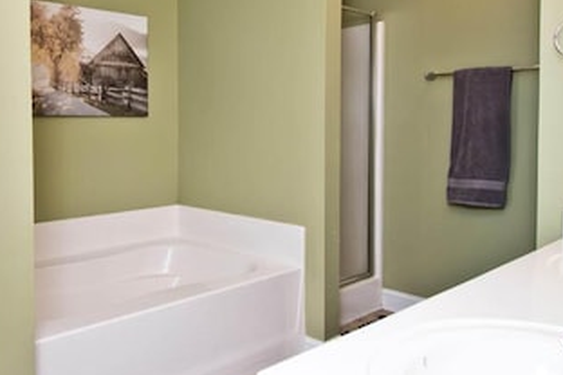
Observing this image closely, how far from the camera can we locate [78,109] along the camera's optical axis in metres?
2.69

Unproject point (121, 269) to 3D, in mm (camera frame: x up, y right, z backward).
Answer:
(-475, -942, -2830)

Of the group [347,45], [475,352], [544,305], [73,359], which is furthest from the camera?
[347,45]

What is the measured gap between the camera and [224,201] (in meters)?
3.02

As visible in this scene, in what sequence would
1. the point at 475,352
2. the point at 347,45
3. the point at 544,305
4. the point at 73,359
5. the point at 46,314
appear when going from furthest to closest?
the point at 347,45 > the point at 46,314 > the point at 73,359 > the point at 544,305 > the point at 475,352

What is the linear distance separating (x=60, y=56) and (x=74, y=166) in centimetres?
63

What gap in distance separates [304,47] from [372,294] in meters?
1.69

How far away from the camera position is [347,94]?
3.34 m

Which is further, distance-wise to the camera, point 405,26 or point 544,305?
point 405,26

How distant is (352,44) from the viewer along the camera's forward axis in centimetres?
332

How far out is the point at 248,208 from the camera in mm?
2893

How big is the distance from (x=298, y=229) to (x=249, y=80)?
88 centimetres

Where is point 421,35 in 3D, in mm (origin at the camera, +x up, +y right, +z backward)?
(941, 823, -3159)

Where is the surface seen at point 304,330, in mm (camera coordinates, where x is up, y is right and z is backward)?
(-730, 91, -2696)

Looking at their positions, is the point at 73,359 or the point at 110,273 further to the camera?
the point at 110,273

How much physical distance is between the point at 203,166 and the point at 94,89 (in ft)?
2.71

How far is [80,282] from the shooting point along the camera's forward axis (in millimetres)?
2615

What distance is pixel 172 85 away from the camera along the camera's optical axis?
317 centimetres

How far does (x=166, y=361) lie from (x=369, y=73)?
223cm

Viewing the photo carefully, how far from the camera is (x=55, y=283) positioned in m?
2.50

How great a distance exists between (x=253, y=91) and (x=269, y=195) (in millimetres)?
595

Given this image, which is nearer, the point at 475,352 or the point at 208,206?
the point at 475,352

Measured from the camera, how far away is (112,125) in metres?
2.87
